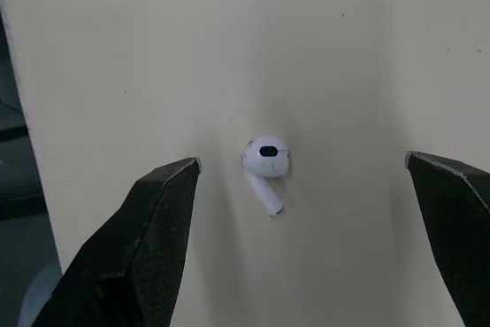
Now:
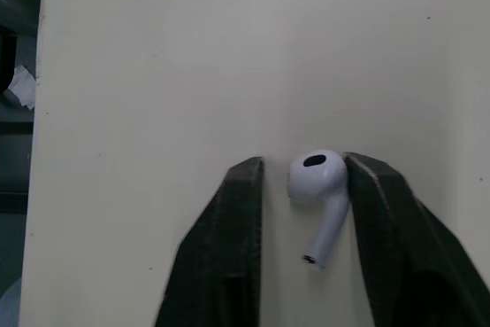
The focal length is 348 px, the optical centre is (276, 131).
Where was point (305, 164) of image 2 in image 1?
[261, 153]
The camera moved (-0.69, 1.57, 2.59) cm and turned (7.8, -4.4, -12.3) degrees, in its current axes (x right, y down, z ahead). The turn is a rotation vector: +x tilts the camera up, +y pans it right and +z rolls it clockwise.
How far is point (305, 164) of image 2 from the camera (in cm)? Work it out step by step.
In image 1: (261, 153)
Lens distortion: small
Corrected for the turn = (261, 153) rotated by (-7.8, 4.4, 12.3) degrees = (278, 200)
Shift in y = 200 - 164 = 36 px
Pixels from centre = 200 - 131 = 69 px
Depth = (focal length · move down - pixels from centre · move ahead) / shift = (348 · 1.57 - 69 · 2.59) / 36 = (546.36 - 178.71) / 36 = 367.65 / 36 = 10.2 cm
